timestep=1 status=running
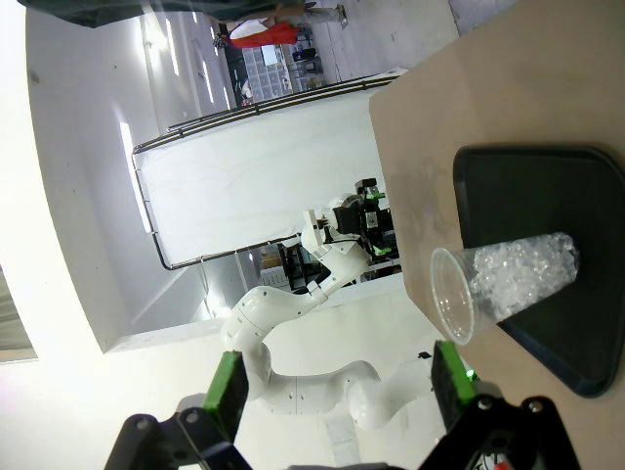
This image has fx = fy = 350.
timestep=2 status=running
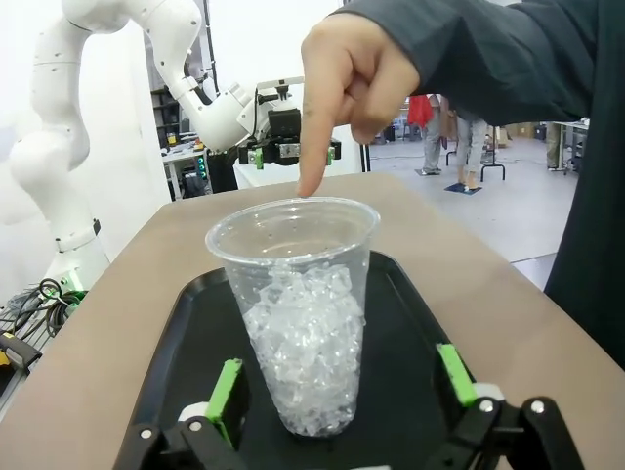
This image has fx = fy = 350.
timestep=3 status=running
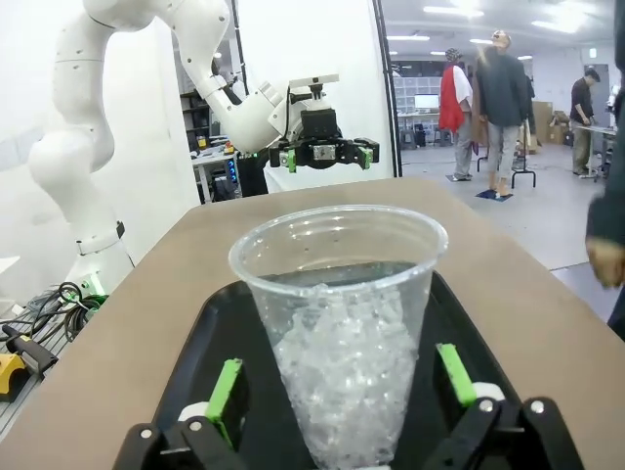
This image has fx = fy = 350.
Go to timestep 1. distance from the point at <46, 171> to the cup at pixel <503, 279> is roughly 2.47 m
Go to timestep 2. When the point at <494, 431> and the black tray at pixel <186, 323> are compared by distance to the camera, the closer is the point at <494, 431>.
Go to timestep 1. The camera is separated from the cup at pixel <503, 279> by 0.27 m.
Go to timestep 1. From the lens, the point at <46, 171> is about 1.77 m away.
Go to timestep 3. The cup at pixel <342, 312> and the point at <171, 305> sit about 0.35 m from each other.
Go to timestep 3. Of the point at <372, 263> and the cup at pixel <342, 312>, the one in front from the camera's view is the cup at pixel <342, 312>.
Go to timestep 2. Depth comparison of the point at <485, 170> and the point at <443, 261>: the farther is the point at <485, 170>.
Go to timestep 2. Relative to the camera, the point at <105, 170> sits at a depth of 1.51 m.
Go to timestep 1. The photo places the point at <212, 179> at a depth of 2.33 m.
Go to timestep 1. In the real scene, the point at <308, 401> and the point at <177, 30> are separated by 6.09 m, point to point.
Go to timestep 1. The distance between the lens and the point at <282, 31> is 3.59 m.
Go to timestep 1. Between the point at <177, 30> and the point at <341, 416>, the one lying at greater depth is the point at <177, 30>.
